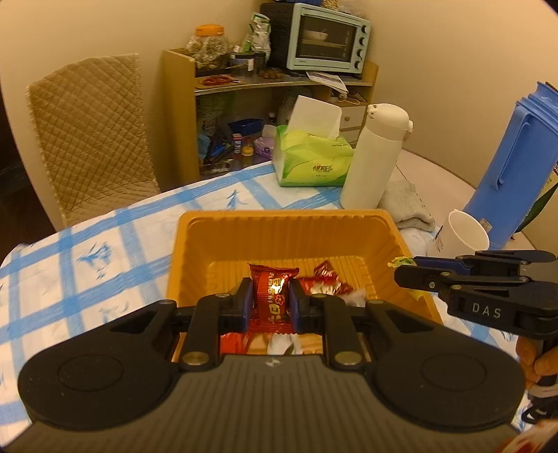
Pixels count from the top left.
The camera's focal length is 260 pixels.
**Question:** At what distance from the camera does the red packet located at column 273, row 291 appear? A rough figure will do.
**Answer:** ~6 inches.

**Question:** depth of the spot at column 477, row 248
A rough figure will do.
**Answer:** ~12 inches.

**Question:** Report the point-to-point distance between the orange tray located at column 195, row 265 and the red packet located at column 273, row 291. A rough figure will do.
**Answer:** ~7 inches.

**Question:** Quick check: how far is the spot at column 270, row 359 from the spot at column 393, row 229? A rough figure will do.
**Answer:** ~12 inches.

